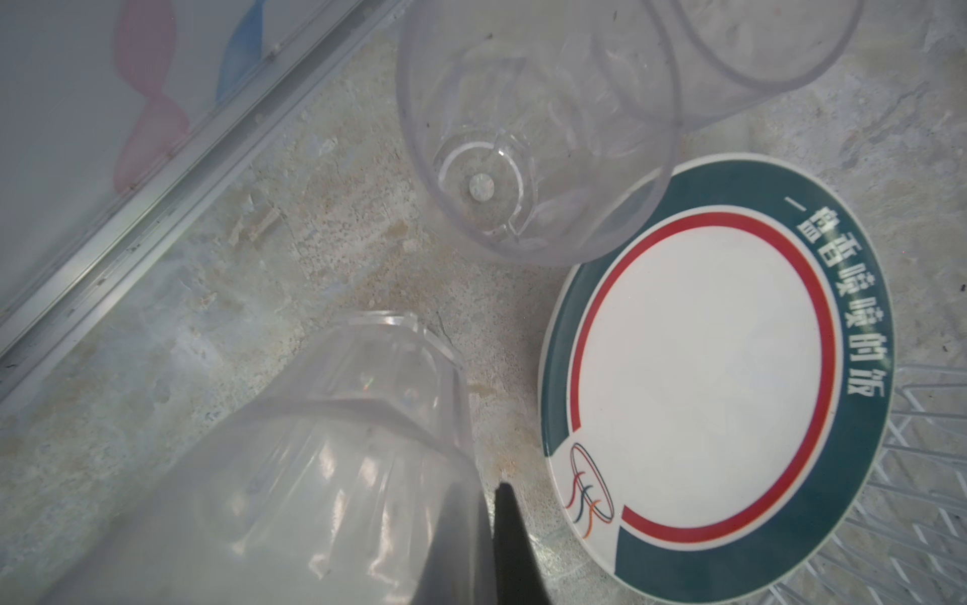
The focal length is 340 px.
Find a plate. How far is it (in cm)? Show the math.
Position in the image: (716, 383)
Edges: (572, 527), (869, 241)
Size in pixels = √((869 − 572)² + (527 − 241)²) = 412 px
Physical size ≈ 19.7 cm
Distance = focal length × physical size / size in pixels = 340 × 19.7 / 412 = 16.3 cm
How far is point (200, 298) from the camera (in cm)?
15.6
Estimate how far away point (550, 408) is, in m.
0.142
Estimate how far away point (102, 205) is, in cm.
16.3
